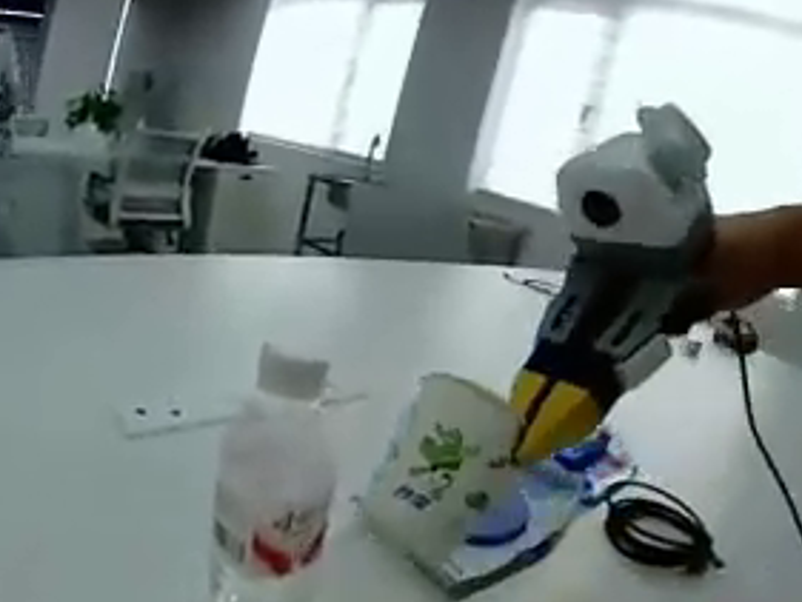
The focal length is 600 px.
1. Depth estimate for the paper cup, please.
about 28.2 centimetres
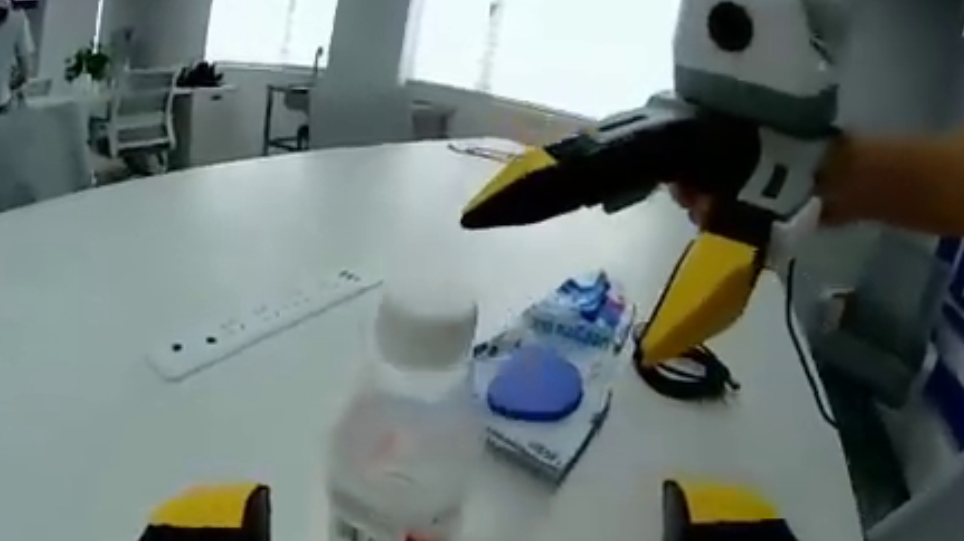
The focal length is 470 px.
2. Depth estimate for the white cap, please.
about 13.7 centimetres
